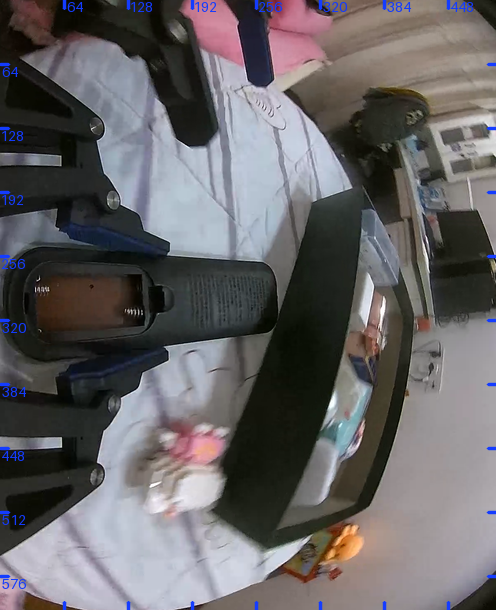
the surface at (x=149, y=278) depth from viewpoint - 4.0 inches
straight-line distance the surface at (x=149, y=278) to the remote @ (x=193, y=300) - 1.0 inches
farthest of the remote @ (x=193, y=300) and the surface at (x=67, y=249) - the remote @ (x=193, y=300)
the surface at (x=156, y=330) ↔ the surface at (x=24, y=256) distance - 2.5 inches
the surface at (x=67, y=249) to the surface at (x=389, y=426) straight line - 14.5 inches
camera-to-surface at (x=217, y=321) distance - 5.1 inches
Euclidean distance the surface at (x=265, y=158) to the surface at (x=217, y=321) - 5.7 inches
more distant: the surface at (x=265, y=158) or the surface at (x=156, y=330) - the surface at (x=265, y=158)
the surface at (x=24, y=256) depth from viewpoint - 2.6 inches
